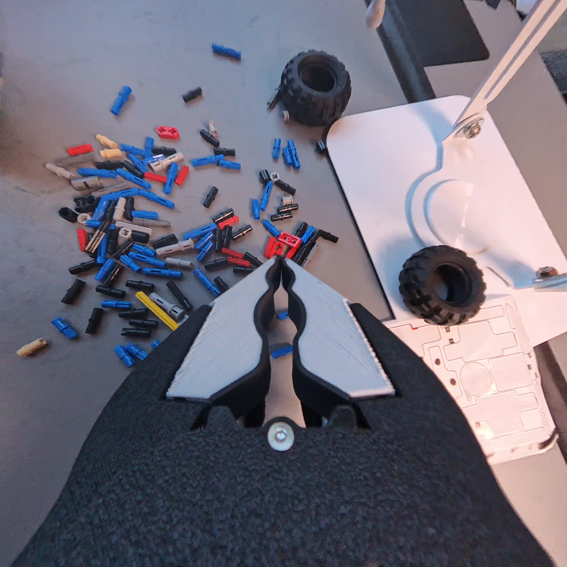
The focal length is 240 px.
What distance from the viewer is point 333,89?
0.601 ft

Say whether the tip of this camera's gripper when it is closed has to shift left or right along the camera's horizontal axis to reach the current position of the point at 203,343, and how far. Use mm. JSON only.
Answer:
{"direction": "left", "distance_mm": 27}

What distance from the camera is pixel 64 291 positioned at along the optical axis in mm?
152

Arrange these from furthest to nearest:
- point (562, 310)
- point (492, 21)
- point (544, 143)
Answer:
point (492, 21) → point (544, 143) → point (562, 310)

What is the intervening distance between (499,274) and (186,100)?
11.15 inches

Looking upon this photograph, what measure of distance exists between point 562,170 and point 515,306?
16.0 centimetres

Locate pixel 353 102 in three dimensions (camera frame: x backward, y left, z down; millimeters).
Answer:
(-212, -62, -161)

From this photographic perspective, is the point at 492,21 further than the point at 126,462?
Yes

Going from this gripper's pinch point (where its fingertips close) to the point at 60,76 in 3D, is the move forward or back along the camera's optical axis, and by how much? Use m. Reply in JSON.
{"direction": "forward", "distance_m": 0.026}

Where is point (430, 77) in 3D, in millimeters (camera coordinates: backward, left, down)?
(-230, -142, -199)

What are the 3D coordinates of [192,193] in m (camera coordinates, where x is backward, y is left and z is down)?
(-0.176, 0.068, -0.067)

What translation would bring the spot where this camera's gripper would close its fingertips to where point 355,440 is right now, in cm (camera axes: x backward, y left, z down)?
(10.2, -1.6, 4.8)

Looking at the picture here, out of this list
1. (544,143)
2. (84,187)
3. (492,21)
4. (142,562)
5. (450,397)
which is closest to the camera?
(142,562)

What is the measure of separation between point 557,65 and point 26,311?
7.690 ft

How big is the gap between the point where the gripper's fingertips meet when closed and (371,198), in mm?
97

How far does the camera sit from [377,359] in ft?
0.24

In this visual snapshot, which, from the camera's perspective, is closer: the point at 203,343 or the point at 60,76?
the point at 203,343

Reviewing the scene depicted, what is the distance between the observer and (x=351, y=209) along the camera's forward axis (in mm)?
187

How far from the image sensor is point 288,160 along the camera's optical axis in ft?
0.61

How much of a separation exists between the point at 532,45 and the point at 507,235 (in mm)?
120

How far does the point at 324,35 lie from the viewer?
222 mm

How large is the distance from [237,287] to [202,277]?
0.07 meters

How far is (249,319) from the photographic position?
8.9cm

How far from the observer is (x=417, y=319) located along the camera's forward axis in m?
0.18

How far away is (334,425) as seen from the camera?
0.186 feet

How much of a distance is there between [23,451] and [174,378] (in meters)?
0.15
